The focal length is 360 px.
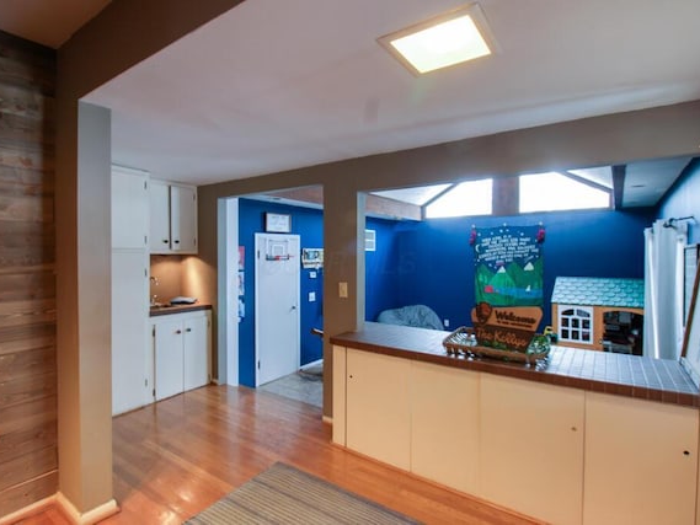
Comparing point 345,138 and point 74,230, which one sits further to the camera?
point 345,138

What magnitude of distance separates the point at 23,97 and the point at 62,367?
4.99 ft

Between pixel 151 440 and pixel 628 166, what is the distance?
180 inches

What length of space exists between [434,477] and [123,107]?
2.99m

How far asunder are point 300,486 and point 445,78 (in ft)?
8.36

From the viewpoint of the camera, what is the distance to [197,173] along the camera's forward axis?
3.64 metres

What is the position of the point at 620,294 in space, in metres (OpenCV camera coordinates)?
(3.98, 0.47, 5.43)

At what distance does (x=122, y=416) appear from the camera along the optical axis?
3.35 metres

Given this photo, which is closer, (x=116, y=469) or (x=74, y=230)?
(x=74, y=230)

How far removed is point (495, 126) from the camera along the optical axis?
2323mm

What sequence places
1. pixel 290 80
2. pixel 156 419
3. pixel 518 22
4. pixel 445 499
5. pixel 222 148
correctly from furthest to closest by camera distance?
1. pixel 156 419
2. pixel 222 148
3. pixel 445 499
4. pixel 290 80
5. pixel 518 22

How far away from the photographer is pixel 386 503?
7.33 feet

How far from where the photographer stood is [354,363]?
9.22 feet

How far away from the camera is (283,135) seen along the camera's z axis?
8.10 ft

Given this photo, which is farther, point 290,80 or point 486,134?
point 486,134

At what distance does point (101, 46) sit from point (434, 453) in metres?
3.00

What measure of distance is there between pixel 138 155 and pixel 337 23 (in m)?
2.43

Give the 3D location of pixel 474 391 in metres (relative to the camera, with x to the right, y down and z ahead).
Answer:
(0.78, 0.82, 2.30)

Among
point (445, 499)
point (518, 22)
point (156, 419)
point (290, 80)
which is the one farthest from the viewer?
point (156, 419)

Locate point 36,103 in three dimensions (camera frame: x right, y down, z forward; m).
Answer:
(-1.78, -0.90, 1.98)

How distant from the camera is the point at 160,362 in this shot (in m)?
3.72

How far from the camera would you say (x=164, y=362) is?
375 centimetres

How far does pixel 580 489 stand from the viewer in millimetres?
1991
